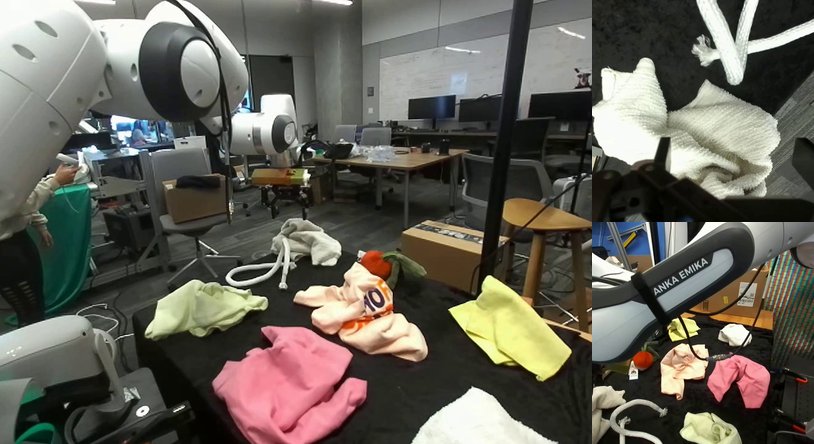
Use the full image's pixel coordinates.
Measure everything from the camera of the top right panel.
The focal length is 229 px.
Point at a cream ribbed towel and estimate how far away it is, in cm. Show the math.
Position in the image: (689, 134)
Edges: (602, 97), (771, 161)
Apparent size = sqrt((771 - 602)^2 + (161 - 97)^2) = 181 px
Real size ≈ 21.9 cm
Distance = focal length * real size / apparent size = 229 * 21.9 / 181 = 27.7 cm
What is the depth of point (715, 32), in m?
0.204
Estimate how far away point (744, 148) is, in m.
0.267
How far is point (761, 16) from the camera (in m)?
0.246
